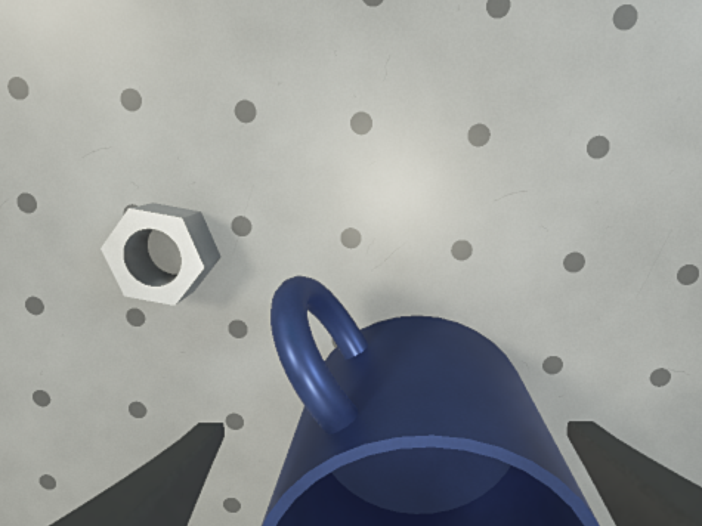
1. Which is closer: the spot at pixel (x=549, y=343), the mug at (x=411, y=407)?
the mug at (x=411, y=407)
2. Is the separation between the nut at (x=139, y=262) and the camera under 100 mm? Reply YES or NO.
NO
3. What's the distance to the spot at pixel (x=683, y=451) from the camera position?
187 mm
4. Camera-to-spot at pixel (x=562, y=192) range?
168 mm
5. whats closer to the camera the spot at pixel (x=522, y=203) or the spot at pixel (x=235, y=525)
the spot at pixel (x=522, y=203)
